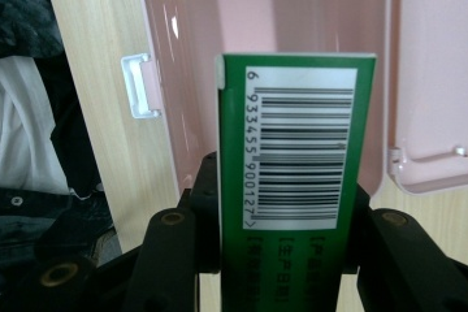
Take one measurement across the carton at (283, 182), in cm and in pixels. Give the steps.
Physical span ≈ 3.2 cm
Edge pixels: (220, 182), (355, 182)
Span in the image = 355 - 220 = 135 px
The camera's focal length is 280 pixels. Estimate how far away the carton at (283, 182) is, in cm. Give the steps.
Distance = focal length · physical span / span in the image = 280 · 3.2 / 135 = 6.6 cm
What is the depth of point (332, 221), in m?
0.070
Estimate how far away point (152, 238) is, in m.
0.065
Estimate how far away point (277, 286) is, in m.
0.076
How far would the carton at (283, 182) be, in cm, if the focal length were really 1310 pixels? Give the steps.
Distance = focal length · physical span / span in the image = 1310 · 3.2 / 135 = 31.1 cm
